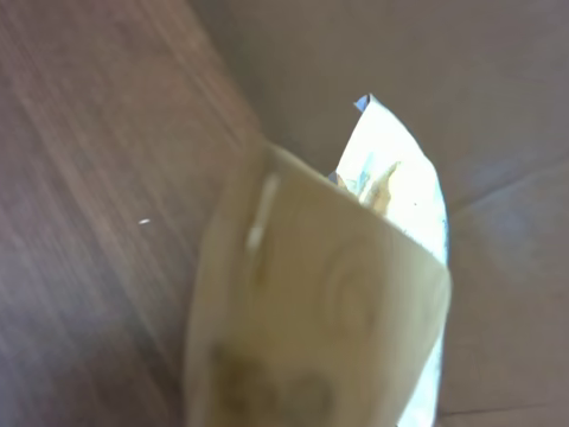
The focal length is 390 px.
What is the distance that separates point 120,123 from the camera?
26.8 centimetres

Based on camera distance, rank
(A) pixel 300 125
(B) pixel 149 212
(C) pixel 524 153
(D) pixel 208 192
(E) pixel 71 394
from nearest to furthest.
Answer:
(E) pixel 71 394, (C) pixel 524 153, (B) pixel 149 212, (D) pixel 208 192, (A) pixel 300 125

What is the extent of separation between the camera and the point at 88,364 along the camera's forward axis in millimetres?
200

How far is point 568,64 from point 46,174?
0.953ft

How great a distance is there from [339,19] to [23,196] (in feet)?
0.762

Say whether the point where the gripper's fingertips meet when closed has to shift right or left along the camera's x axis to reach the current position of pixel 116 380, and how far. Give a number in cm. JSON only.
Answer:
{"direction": "left", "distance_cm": 9.3}

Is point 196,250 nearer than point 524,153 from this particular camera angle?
No

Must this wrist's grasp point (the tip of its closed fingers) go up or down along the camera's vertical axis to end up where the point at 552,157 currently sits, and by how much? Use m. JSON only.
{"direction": "up", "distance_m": 0.066}

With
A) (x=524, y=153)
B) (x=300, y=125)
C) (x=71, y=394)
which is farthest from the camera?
(x=300, y=125)

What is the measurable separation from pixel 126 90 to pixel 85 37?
4.8 centimetres

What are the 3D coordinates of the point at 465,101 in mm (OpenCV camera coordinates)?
(112, -69, 228)

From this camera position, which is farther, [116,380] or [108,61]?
[108,61]

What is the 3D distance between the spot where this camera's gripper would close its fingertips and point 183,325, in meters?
0.154

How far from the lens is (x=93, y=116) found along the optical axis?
10.26 inches

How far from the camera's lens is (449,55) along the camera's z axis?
0.743ft

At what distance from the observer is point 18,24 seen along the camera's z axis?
0.861 feet

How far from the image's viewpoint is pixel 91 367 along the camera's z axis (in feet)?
0.657

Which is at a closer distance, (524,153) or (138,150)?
(524,153)

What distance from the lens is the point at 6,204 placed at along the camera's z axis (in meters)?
0.214

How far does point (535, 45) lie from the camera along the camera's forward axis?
193 mm

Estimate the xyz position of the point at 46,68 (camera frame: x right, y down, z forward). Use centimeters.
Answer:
(-15.3, -9.4, 25.9)

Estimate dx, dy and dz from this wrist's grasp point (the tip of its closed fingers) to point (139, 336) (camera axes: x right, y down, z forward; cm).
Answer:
(-8.7, 3.3, 12.2)

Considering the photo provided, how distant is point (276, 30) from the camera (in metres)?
0.325

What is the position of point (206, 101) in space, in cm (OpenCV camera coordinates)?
(-6.2, -9.0, 31.5)

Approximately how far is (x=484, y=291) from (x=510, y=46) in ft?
0.512

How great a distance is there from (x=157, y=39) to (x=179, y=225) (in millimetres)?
164

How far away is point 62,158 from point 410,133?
22.2 centimetres
